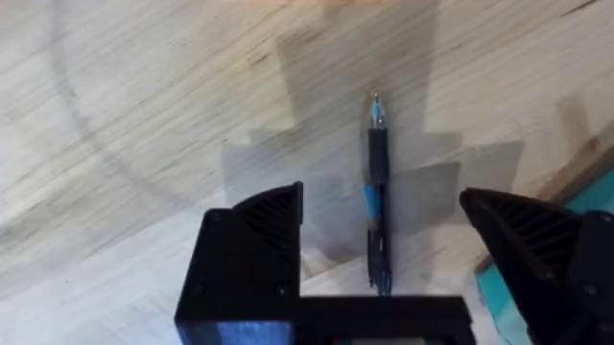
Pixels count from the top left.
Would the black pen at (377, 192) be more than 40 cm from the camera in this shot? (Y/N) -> N.
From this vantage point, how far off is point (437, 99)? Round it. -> 20 cm.
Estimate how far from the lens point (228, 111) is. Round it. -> 20 cm.
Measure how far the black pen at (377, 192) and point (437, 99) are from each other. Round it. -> 6 cm.
